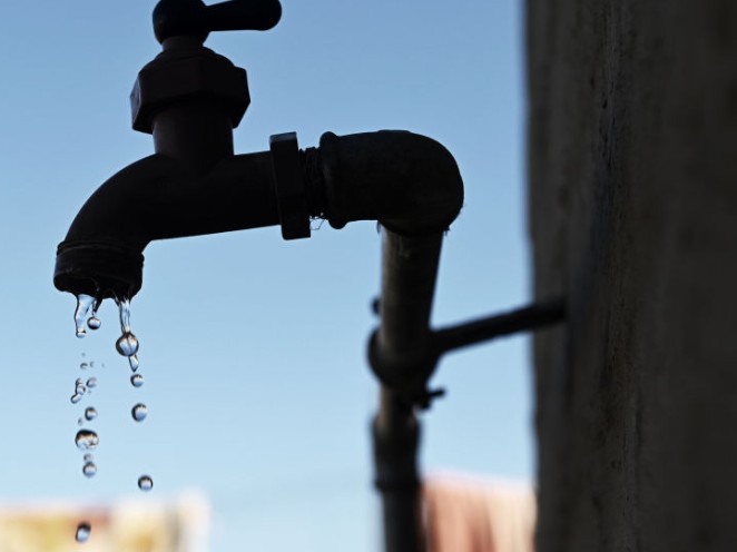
what is distance of the pipe elbow joint at pixel (390,181) to the camera
No need to be exact. Use a full sentence.
Answer: Relative to the camera, the pipe elbow joint at pixel (390,181) sits at a depth of 41 centimeters.
In this picture, how far from the camera is pixel (119,225)? No need to be exact. Use a full sentence.
Answer: Measured from the camera, pixel (119,225) is 41 centimeters away.
Estimate depth: pixel (146,97). No need to be exact. Use a full sentence.
Answer: Relative to the camera, pixel (146,97) sits at a depth of 43 centimeters.
What's the z-distance of pixel (175,119) from the camera? No need to be exact. Use a full sentence.
Answer: Pixel (175,119) sits 42 centimeters from the camera.
What's the distance to pixel (161,71) from the camera position? No need to be exact. Use a full sentence.
Answer: The depth at pixel (161,71) is 42 centimeters.
